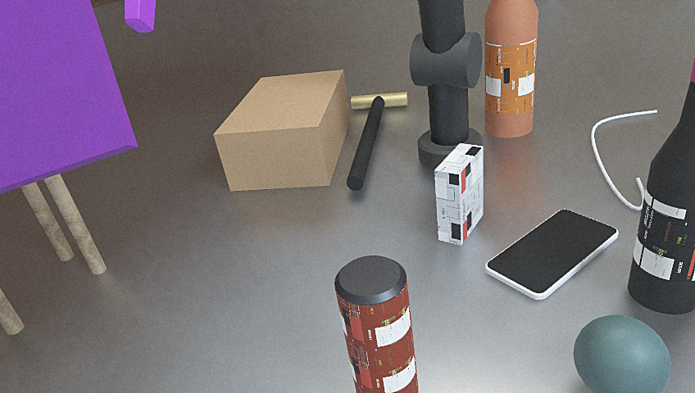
### Which of these two is further from the camera: the can @ (377, 325), the box @ (459, 193)?
box

### Which of these two is further from the camera: the ball @ (621, 356), the hammer @ (370, 131)?
hammer

### Which of these two is further from the camera: the spot at (187, 156), the spot at (665, 243)?
spot at (187, 156)

### Which of these two is further from the camera: the spot at (135, 282), the spot at (342, 313)?
spot at (135, 282)

